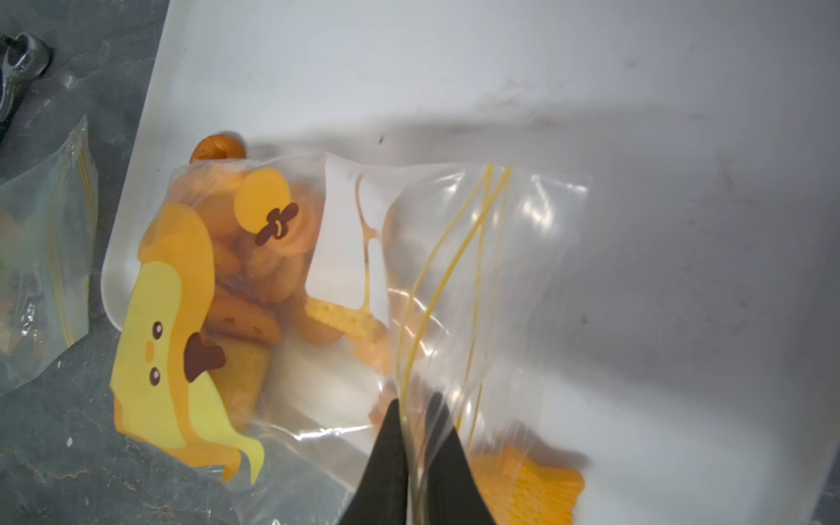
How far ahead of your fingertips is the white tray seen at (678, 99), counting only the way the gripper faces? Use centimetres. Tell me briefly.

Estimated 7.6 cm.

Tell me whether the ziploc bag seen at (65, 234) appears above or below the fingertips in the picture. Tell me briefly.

In the picture, the ziploc bag seen at (65, 234) is above the fingertips.

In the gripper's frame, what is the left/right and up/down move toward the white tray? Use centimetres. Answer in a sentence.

Correction is 11.1 cm to the right and 8.7 cm up.

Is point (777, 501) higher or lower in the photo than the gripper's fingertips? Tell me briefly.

In the photo, point (777, 501) appears lower than the gripper's fingertips.

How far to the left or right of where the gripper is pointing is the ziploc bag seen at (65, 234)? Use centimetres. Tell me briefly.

Estimate: 30.4 cm to the left.

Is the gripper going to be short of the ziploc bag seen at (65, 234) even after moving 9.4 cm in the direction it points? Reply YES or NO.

YES

